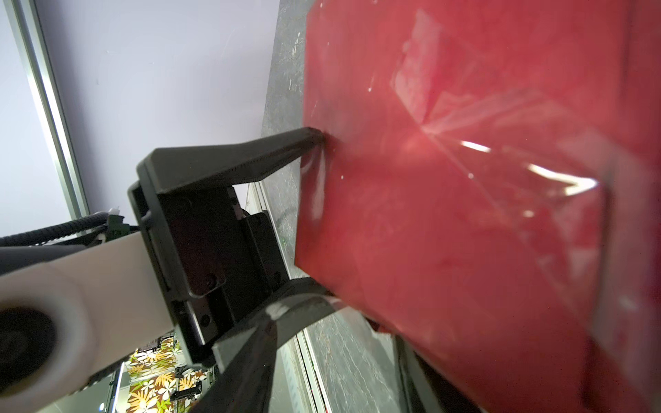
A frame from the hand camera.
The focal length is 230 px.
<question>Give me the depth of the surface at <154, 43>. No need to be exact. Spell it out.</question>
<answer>four hundred fifty-five millimetres</answer>
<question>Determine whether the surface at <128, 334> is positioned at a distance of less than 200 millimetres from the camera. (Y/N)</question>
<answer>Y</answer>
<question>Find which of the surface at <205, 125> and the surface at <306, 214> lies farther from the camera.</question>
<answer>the surface at <205, 125></answer>
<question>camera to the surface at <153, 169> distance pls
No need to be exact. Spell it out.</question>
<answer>one hundred ten millimetres</answer>
